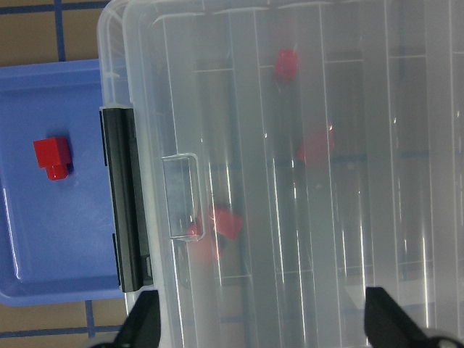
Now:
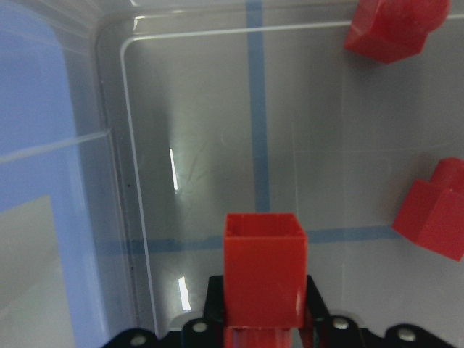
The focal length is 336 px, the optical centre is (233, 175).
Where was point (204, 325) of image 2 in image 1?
on the gripper
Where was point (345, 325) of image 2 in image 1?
on the gripper
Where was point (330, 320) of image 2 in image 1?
on the gripper
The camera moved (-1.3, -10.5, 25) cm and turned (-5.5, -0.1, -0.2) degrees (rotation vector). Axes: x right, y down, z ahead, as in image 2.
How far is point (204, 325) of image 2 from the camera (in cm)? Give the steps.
Same point in image 1: it moves with the camera, so can't triangulate
Depth by eye ≈ 11.3 cm
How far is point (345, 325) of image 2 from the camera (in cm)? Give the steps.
Same point in image 1: it moves with the camera, so can't triangulate
Depth by eye ≈ 11.1 cm
